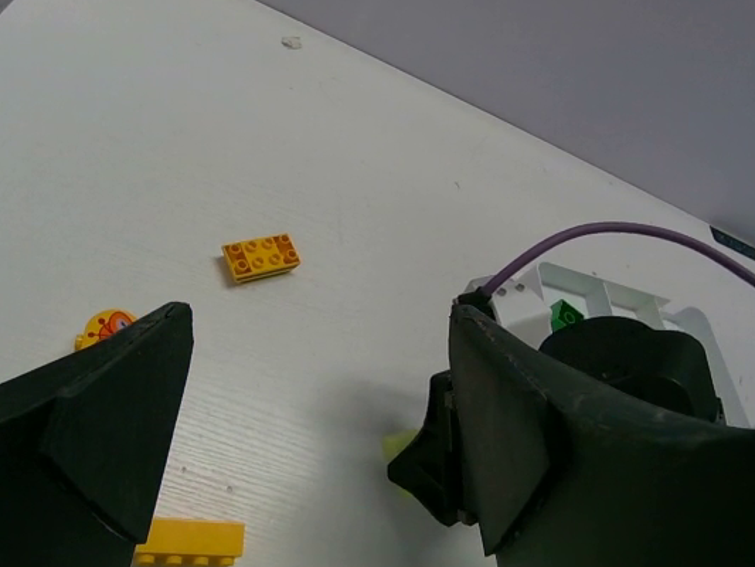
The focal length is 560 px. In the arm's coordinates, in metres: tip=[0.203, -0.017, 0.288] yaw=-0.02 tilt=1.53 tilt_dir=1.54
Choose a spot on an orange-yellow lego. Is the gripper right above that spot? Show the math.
Orange-yellow lego: pixel (268, 255)
Where the gripper would land: (141, 519)
Offset right in the image: about 0.058 m
Offset up in the image: about 0.210 m
Image right, in the arm's axes = (cos(yaw), sin(yaw)) = (cos(-0.02), sin(-0.02)) = (1.000, -0.020)
Image up, in the arm's axes = (-sin(yaw), cos(yaw)) = (0.020, 1.000)
Move = offset right * image right + offset up * image up = 0.058 * (1.000, -0.020) + 0.210 * (0.020, 1.000) = (0.062, 0.209) m
Goal = tip + move = (0.203, -0.017) + (0.062, 0.209) = (0.265, 0.192) m
Length of the move = sqrt(0.062^2 + 0.209^2) = 0.218 m
Lined up (within 0.02 m)? 0.218 >= 0.02, so no
